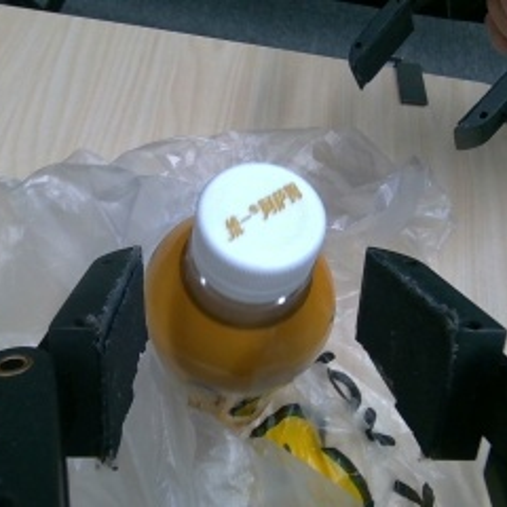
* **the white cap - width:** 28mm
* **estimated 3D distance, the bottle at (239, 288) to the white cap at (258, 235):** 13mm
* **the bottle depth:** 104mm
